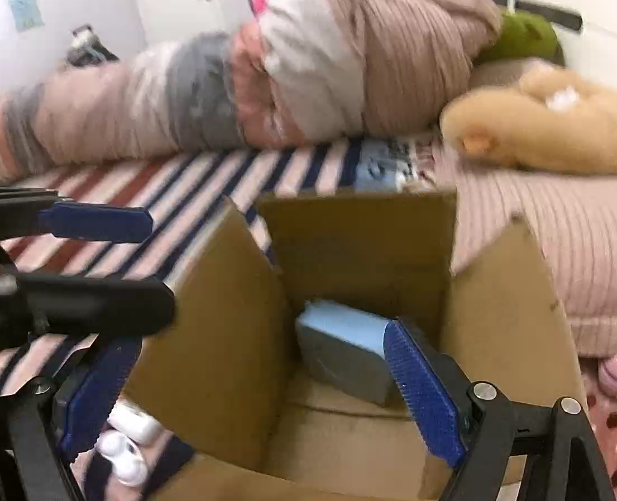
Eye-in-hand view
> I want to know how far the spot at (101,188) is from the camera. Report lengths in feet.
2.1 ft
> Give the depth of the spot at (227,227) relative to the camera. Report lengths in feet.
0.7 ft
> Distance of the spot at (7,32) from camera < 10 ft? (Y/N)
Y
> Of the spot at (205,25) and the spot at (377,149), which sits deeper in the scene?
the spot at (205,25)
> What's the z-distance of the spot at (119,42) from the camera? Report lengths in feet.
8.0 ft
